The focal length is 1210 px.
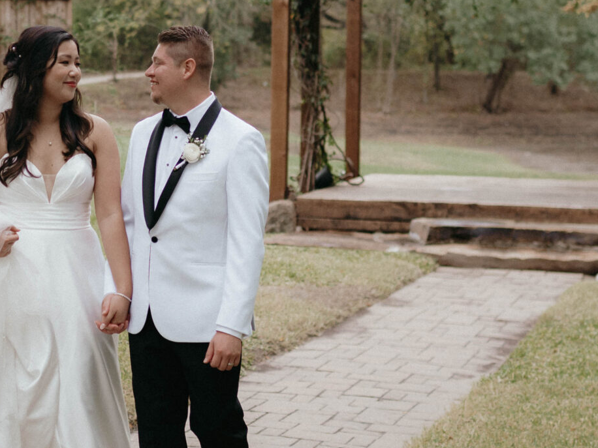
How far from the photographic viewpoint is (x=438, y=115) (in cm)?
3933

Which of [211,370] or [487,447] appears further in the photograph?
[487,447]

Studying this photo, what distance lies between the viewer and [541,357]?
754 cm

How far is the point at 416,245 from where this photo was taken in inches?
488

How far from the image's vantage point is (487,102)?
132 feet

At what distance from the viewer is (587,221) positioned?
1288 centimetres

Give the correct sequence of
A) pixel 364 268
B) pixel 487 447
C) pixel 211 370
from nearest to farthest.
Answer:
pixel 211 370
pixel 487 447
pixel 364 268

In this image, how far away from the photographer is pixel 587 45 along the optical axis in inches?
1484

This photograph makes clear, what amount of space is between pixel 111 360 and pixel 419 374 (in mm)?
3503

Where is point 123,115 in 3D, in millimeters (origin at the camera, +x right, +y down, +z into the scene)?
(-4573, -2834, 31299)

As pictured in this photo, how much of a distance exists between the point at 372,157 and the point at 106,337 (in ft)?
71.5

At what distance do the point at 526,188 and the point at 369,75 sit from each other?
27.6m

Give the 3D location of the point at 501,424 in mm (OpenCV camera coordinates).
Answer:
(906, 910, 5921)

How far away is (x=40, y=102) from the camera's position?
3.81 meters

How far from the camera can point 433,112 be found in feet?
131

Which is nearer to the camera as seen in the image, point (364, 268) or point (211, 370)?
point (211, 370)

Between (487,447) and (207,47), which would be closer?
(207,47)

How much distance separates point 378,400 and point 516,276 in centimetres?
496

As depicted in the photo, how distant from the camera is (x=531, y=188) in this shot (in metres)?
15.4

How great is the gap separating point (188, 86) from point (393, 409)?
9.80 ft

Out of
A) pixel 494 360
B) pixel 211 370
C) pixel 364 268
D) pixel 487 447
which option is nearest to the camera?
pixel 211 370

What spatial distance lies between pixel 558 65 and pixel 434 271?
2722cm

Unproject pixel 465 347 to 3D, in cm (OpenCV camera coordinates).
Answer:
(102, 76, 799)
